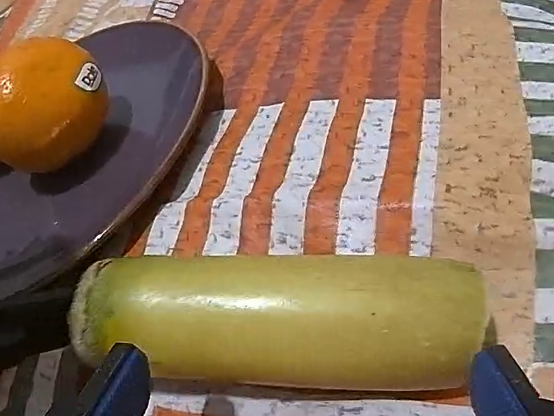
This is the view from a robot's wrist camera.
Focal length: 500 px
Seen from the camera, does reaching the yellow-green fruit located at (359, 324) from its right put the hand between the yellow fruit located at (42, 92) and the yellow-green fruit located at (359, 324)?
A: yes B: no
B
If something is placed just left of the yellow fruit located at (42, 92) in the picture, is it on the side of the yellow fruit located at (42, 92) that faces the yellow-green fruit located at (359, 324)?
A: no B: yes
A
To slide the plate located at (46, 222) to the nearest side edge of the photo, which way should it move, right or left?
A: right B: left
B
